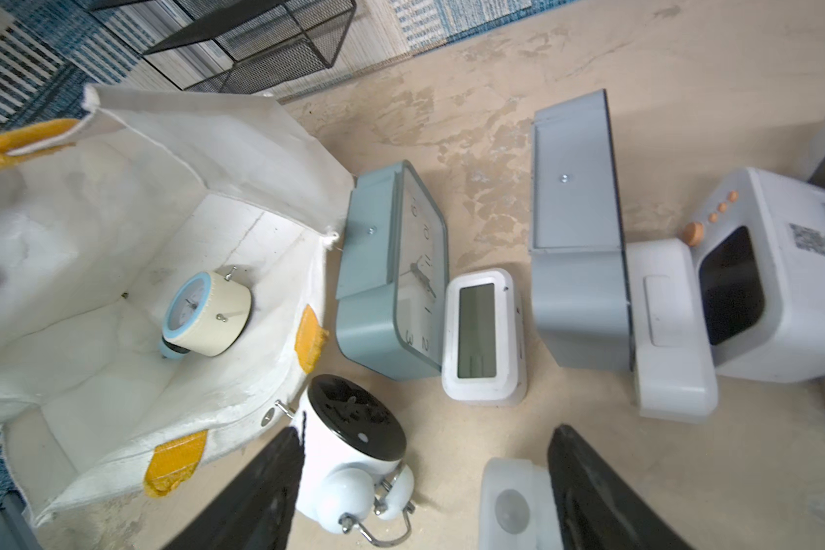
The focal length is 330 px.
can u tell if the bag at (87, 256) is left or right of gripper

left

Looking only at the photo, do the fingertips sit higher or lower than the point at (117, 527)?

higher

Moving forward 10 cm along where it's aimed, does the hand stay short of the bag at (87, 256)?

yes

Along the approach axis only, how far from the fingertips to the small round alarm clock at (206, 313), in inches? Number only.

9.1

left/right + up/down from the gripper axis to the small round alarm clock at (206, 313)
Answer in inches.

left by 9.4, down by 4.7

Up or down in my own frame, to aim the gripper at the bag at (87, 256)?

down

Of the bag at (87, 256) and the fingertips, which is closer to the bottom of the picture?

the fingertips

